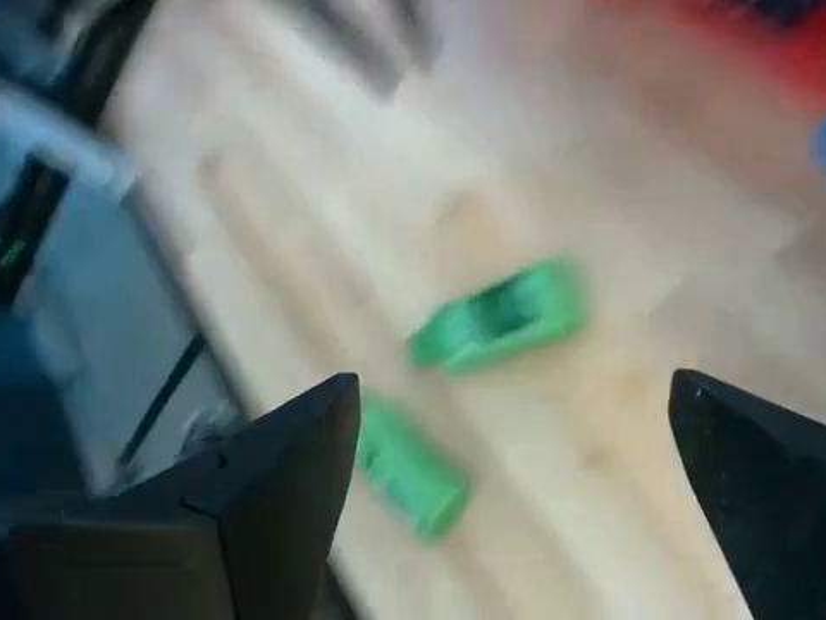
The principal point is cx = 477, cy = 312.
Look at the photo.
Could you work out the 3D offset from the gripper's fingertips to the green tube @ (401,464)? Three numbers please, in centimetres, along the camera axes: x forward, y left, z up. (19.4, 4.9, -6.6)
Please determine the vector pointing from the gripper's fingertips to the bright green mini bottle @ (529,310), with components in centimetres along the camera axes (x forward, y left, z up). (15.6, -1.6, 1.7)
